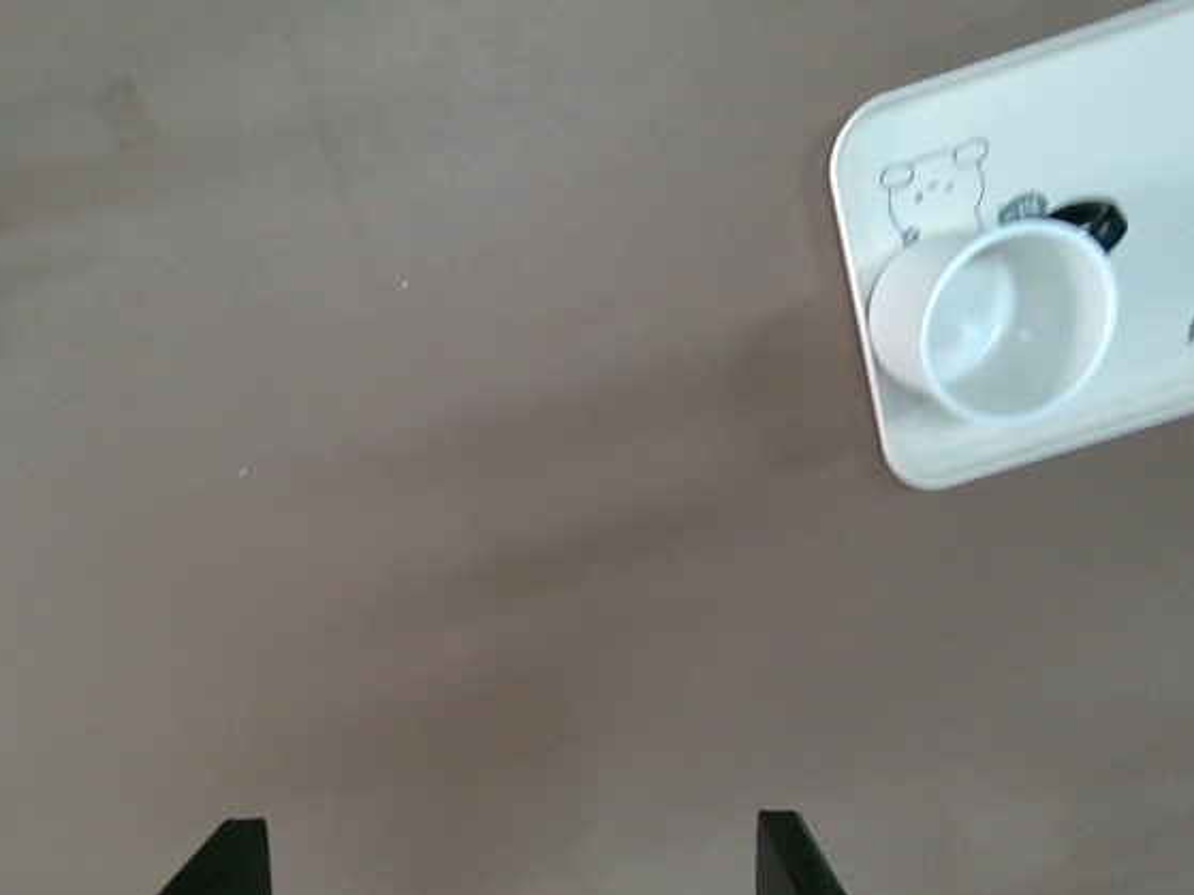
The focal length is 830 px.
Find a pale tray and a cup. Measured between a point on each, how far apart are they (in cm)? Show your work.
Pale tray: pixel (1075, 107), depth ~ 43.6 cm
Cup: pixel (996, 321), depth ~ 47.0 cm
Gap in the image plane ~ 10.9 cm
Depth gap = 47.0 - 43.6 = 3.4 cm
Straight-line distance = sqrt(gap in the image plane**2 + depth gap**2) = sqrt(10.9**2 + 3.4**2) = 11.4 cm
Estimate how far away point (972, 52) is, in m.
0.427
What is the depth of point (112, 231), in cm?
43.7
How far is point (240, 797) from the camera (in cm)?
55.0
